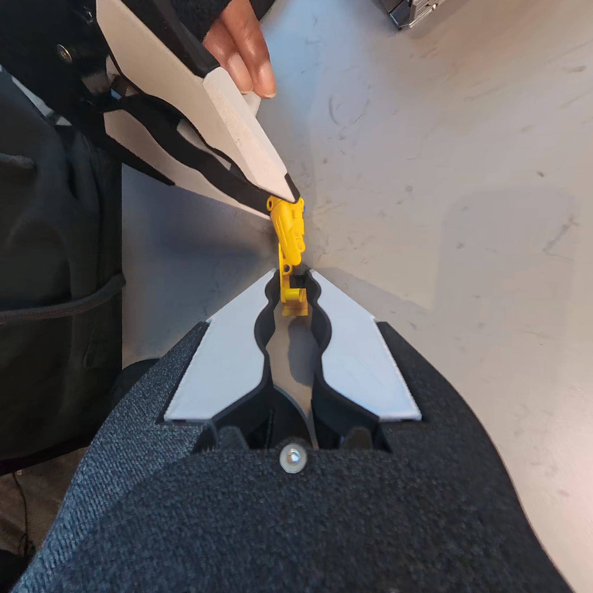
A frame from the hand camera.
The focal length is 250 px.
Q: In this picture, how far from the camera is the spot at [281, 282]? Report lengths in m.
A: Roughly 0.141 m
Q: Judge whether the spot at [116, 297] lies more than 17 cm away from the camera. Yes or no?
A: Yes
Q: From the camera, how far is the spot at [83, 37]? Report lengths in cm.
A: Roughly 10.3 cm
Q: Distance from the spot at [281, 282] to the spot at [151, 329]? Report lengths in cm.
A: Roughly 14.4 cm
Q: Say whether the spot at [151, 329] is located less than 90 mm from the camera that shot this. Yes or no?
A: No
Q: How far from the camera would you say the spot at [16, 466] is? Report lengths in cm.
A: Roughly 27.7 cm
